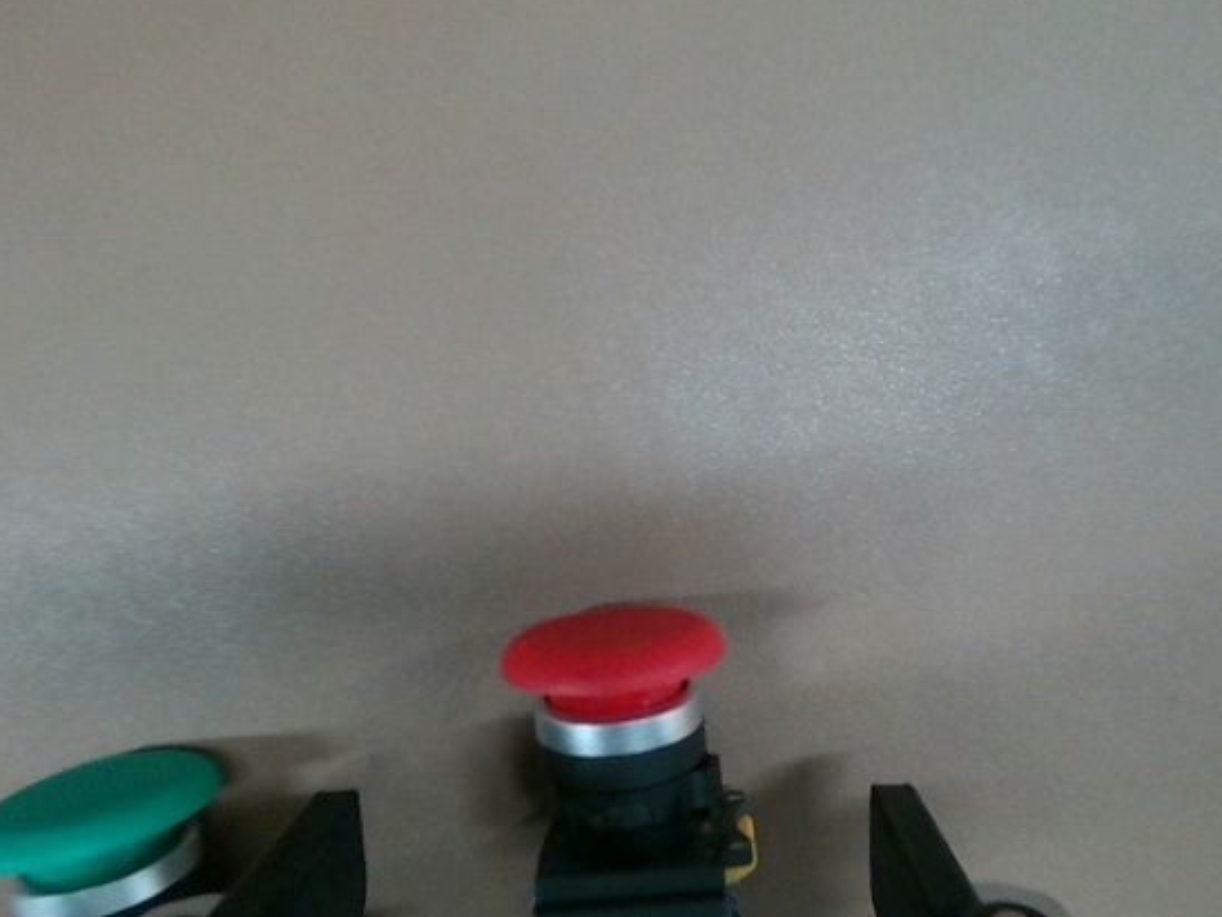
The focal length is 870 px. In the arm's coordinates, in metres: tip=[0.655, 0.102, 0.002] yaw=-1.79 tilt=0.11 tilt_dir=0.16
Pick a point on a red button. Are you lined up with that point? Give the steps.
Red button: at (612, 712)
Going straight down, the gripper lands at: (617, 804)
Offset right in the image ≈ 0.002 m
Offset up in the image ≈ 0.021 m
Image right, in the arm's axes = (cos(yaw), sin(yaw)) = (cos(-1.79), sin(-1.79)) = (-0.217, -0.976)
Image up, in the arm's axes = (-sin(yaw), cos(yaw)) = (0.976, -0.217)
Move = offset right × image right + offset up × image up = 0.002 × (-0.217, -0.976) + 0.021 × (0.976, -0.217) = (0.020, -0.007) m
Goal = tip + move = (0.655, 0.102) + (0.020, -0.007) = (0.675, 0.095) m
Length of the move = √(0.020² + (-0.007)²) = 0.021 m
Lined up (within 0.02 m)? 0.021 ≥ 0.02, so no
